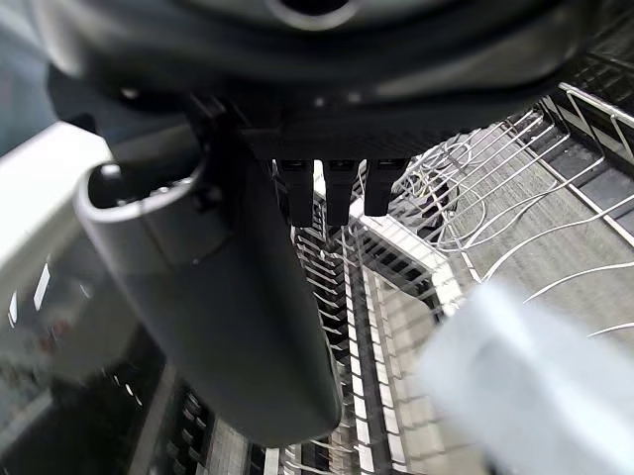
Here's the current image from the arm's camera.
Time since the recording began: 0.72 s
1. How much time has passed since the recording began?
0.72 s have passed since the recording began.
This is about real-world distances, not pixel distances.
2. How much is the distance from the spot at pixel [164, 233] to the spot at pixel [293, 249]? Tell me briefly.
0.027m or so.
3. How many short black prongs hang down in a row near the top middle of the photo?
There are three short black prongs in the row.
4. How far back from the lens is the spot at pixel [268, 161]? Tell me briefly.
0.084m from the camera.
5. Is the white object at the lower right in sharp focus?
No, the white object at the lower right is blurry.
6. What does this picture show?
A close-up wrist-camera view shows a dark grey, rounded object and black gripper parts in front of what looks like a metal wire rack, with a blurry white object at the lower right.
